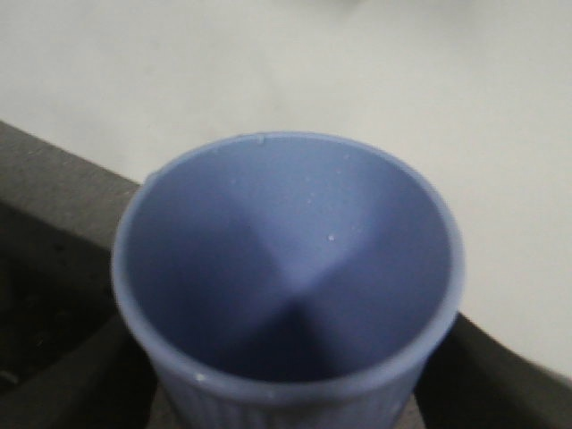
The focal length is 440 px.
Prompt: Say the depth of the light blue ribbed cup at pixel (287,258). Say it as you would aloud.
Response: fifteen centimetres

Prompt: Say the depth of the point at (150,234). Say it as you would aloud.
Response: twelve centimetres

Prompt: Say the depth of the point at (299,113). Say it as you would aloud.
Response: thirty-seven centimetres

